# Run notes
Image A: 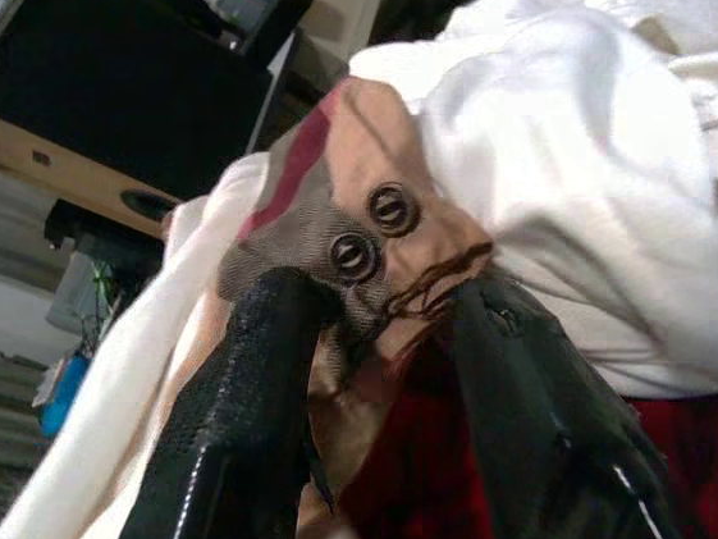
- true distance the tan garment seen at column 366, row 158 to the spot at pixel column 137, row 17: 33.3 inches.
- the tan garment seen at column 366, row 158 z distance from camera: 4.4 inches.
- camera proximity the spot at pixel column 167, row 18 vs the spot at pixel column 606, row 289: The spot at pixel column 606, row 289.
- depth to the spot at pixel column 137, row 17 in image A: 31.0 inches.
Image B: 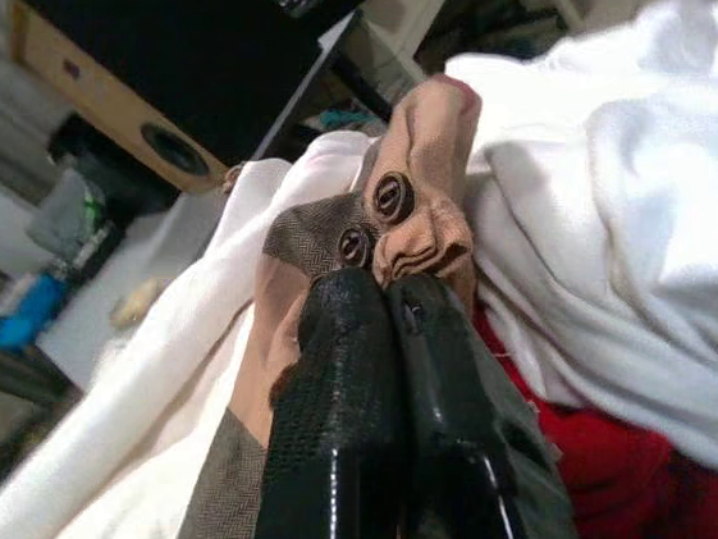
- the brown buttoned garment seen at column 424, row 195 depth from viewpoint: 4.2 inches.
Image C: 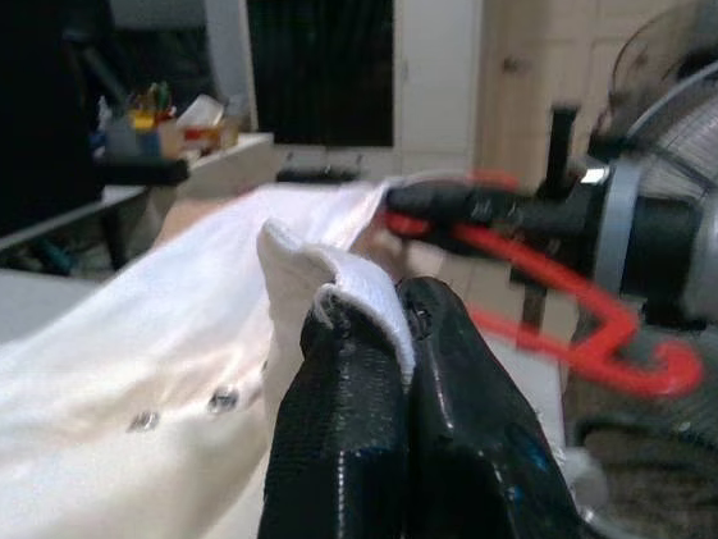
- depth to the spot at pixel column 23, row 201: 31.0 inches.
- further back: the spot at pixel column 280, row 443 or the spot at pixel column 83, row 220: The spot at pixel column 83, row 220.
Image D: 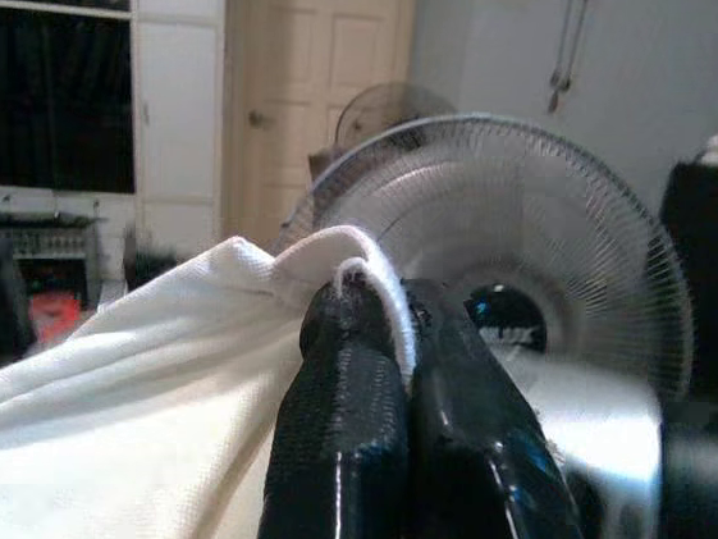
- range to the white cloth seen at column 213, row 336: 4.4 inches.
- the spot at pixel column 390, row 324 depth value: 2.8 inches.
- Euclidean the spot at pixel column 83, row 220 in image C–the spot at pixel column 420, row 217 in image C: 30.7 inches.
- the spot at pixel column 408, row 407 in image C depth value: 2.6 inches.
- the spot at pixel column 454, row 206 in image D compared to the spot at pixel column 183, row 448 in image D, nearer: The spot at pixel column 183, row 448 in image D.
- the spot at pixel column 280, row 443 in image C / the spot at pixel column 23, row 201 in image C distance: 35.4 inches.
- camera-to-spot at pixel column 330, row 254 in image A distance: 4.1 inches.
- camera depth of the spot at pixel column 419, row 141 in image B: 4.4 inches.
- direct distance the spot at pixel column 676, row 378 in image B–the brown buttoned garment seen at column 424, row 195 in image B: 2.6 inches.
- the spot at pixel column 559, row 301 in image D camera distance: 21.4 inches.
